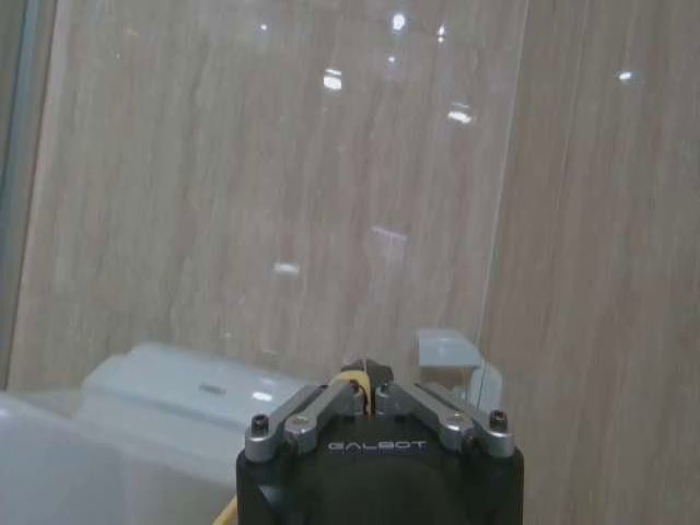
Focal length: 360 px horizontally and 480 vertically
- viewer distance to the spot at pixel (410, 291) (millimetres): 787
- Euclidean the spot at pixel (483, 380)–the spot at pixel (380, 306) (millimetres): 245
- nearest to cam (the spot at pixel (486, 108)|the spot at pixel (483, 380)): spot at pixel (483, 380)
